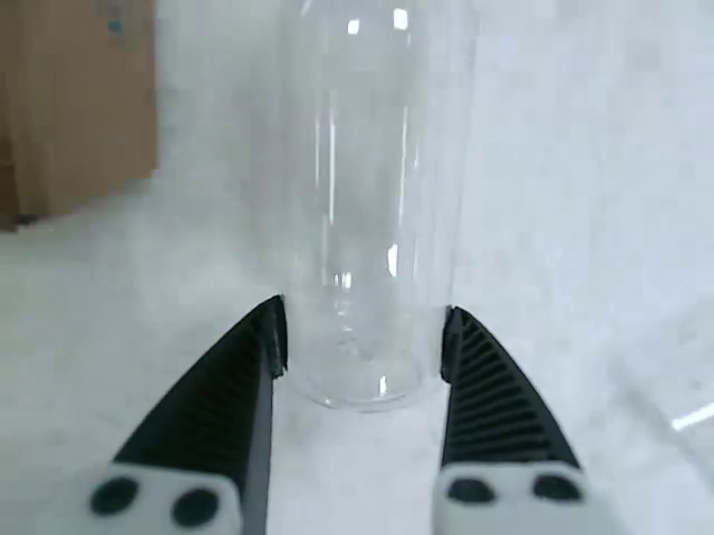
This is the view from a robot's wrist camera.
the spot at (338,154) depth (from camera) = 14 centimetres
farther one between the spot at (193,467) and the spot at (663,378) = The spot at (663,378)
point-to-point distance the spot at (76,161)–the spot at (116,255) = 7 centimetres
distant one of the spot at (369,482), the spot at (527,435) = The spot at (369,482)
